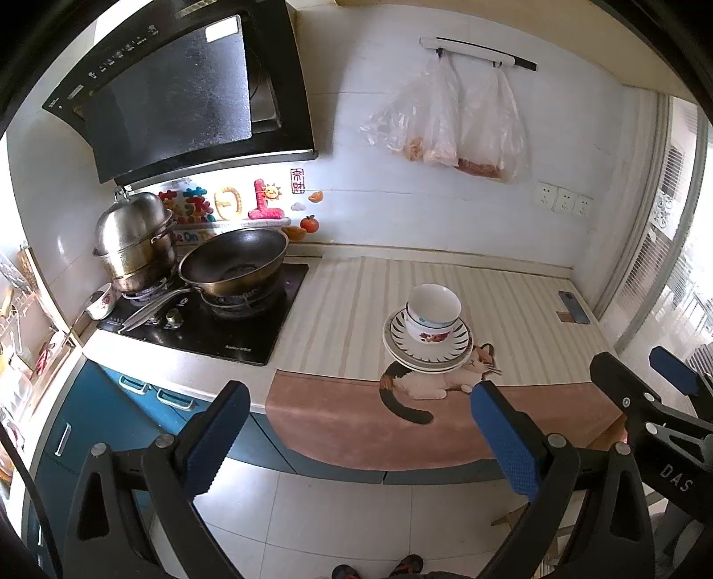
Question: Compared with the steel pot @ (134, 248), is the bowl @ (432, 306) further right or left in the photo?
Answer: Right.

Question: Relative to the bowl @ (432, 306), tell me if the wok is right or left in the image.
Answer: Left.

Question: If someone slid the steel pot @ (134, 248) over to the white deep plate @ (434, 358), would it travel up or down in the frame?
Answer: Down.

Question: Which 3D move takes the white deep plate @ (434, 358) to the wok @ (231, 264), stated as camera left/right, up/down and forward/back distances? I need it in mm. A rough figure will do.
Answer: 497 mm to the left; 214 mm up; 179 mm forward.

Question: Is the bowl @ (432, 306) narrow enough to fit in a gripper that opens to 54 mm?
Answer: No.

